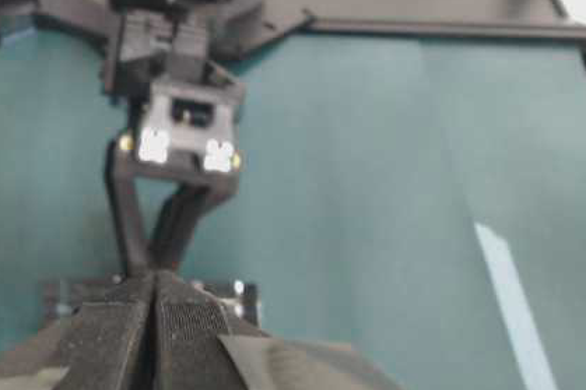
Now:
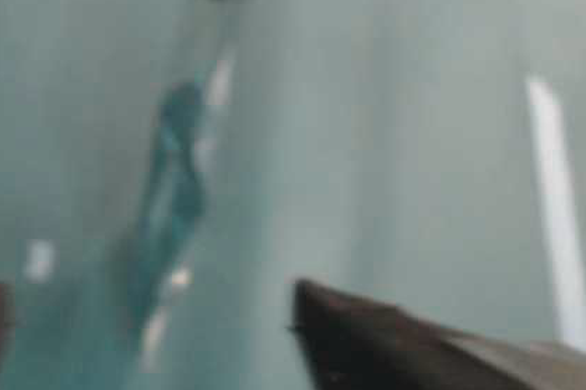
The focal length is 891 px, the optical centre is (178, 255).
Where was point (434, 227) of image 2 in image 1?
out of view
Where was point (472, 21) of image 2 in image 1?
[412, 191]
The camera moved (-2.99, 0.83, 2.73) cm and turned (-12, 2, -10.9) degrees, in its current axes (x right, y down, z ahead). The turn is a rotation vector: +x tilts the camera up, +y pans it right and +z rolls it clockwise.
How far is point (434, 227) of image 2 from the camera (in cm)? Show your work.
Same point in image 1: out of view, so can't triangulate
Depth ≈ 44.8 cm
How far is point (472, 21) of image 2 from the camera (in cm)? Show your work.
Same point in image 1: (412, 191)
Lens distortion: small
With the camera's turn undone = (412, 191) rotated by (12, -2, 10.9) degrees = (412, 45)
Disparity in x = 412 - 472 = -60 px
Pixels from centre = 412 - 178 = 234 px
Depth = (focal length · move right - pixels from centre · move ahead) / disparity = (891 · (-2.99) - 234 · 2.73) / (-60) = (-2664.09 - 638.82) / (-60) = -3302.91 / (-60) = 55.0 cm
